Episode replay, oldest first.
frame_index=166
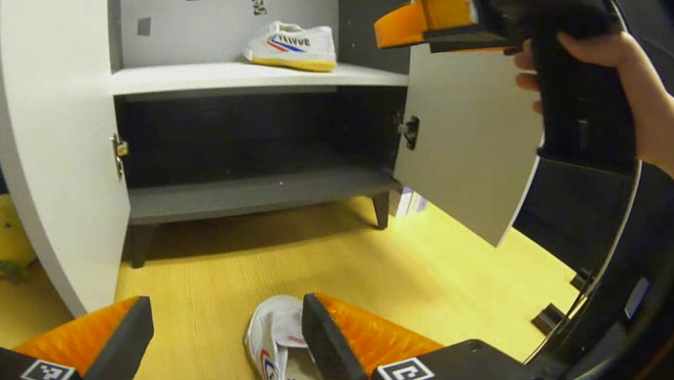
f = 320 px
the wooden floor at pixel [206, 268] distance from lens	0.472m
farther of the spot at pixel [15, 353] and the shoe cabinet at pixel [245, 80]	the shoe cabinet at pixel [245, 80]
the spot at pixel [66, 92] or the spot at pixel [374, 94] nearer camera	the spot at pixel [66, 92]
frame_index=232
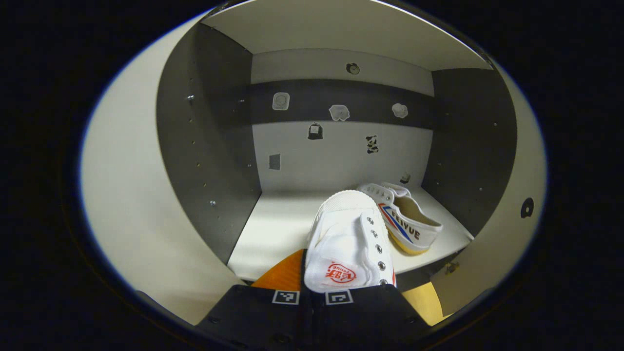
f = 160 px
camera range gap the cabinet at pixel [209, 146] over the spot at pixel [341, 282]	0.093m
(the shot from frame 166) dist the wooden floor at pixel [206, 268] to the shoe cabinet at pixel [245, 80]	0.343m
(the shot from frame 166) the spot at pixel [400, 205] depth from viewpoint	0.692m
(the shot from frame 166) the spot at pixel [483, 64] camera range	0.367m
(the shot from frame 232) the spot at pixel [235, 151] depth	0.258m
